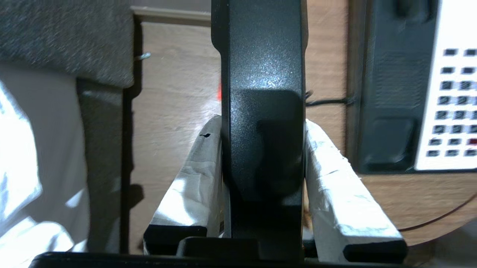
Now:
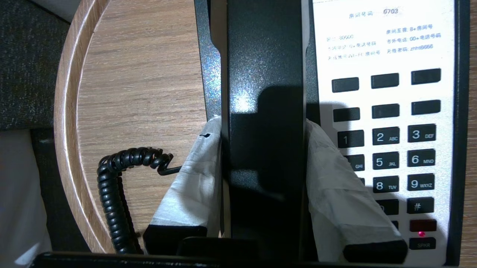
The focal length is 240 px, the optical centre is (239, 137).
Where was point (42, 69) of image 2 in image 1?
[98, 22]
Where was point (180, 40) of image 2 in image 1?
[321, 12]
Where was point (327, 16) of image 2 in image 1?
[443, 11]
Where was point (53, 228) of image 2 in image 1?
[87, 178]
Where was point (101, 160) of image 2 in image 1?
hidden
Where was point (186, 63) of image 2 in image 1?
[323, 29]
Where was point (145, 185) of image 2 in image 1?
hidden
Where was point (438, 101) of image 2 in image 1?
out of view
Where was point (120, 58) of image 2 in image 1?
hidden
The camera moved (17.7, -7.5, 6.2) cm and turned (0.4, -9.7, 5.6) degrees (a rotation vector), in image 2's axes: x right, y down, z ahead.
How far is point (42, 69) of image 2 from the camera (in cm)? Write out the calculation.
In image 1: (98, 22)
Lens distortion: small
With the camera's turn undone = (98, 22) rotated by (-0.4, 9.7, -5.6) degrees = (139, 44)
Disparity in x = 139 − 42 = 97 px
Pixels from centre = 139 − 239 = -100 px
Depth = (focal length × move right − pixels from centre × move ahead) / disparity = (240 × 17.7 − (-100) × 6.2) / 97 = (4248 − (-620)) / 97 = 4868 / 97 = 50.2 cm
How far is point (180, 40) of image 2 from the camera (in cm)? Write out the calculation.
In image 1: (321, 12)
Lens distortion: small
With the camera's turn undone = (321, 12) rotated by (-0.4, 9.7, -5.6) degrees = (355, -5)
Disparity in x = 355 − 180 = 175 px
Pixels from centre = 355 − 239 = 116 px
Depth = (focal length × move right − pixels from centre × move ahead) / disparity = (240 × 17.7 − 116 × 6.2) / 175 = (4248 − 719.2) / 175 = 3528.8 / 175 = 20.2 cm
